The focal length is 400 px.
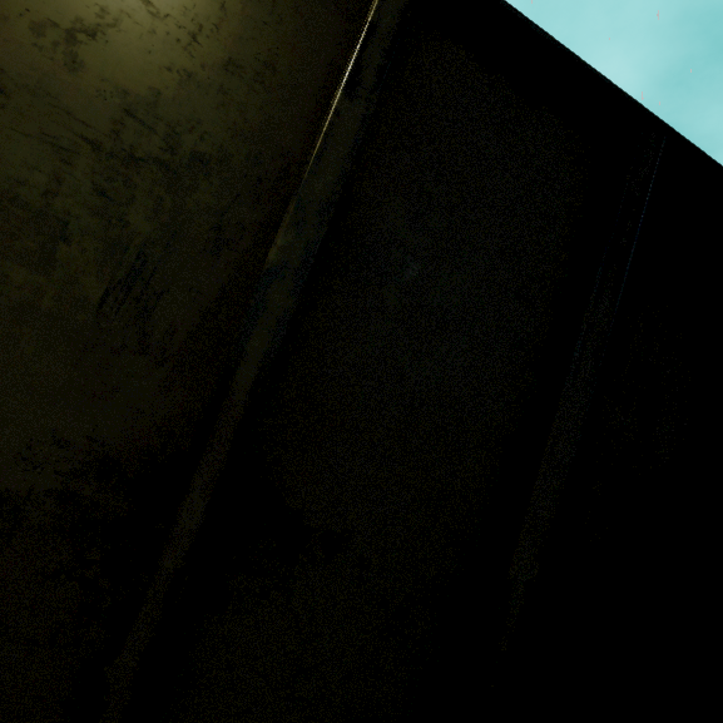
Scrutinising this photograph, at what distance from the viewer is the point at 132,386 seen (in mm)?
1124

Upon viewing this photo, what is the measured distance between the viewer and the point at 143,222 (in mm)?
1150

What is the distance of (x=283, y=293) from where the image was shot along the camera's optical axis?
119cm

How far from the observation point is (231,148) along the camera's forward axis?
1.24 metres

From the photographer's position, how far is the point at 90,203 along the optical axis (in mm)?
1108

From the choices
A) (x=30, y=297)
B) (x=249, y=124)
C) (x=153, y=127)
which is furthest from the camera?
(x=249, y=124)

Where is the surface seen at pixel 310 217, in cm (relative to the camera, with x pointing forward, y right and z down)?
(123, -16, -44)

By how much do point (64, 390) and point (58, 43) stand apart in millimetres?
963

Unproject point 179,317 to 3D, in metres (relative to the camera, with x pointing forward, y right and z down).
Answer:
(1.17, -0.54, -0.13)

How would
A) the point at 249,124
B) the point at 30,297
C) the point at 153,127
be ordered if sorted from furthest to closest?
the point at 249,124 > the point at 153,127 > the point at 30,297

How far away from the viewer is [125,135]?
3.75ft

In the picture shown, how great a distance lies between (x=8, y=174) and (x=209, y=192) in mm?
511

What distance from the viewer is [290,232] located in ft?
3.96

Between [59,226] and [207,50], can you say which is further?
[207,50]

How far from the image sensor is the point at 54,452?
106cm

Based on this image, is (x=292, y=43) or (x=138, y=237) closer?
(x=138, y=237)

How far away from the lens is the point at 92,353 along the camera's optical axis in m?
1.10

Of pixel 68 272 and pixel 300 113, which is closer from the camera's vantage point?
pixel 68 272

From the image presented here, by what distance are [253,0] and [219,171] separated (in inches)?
22.4

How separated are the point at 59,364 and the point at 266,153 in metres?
0.87

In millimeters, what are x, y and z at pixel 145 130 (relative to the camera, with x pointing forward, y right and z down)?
(1161, -632, -673)

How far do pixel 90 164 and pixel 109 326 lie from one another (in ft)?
1.50

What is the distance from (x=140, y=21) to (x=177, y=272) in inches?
29.1
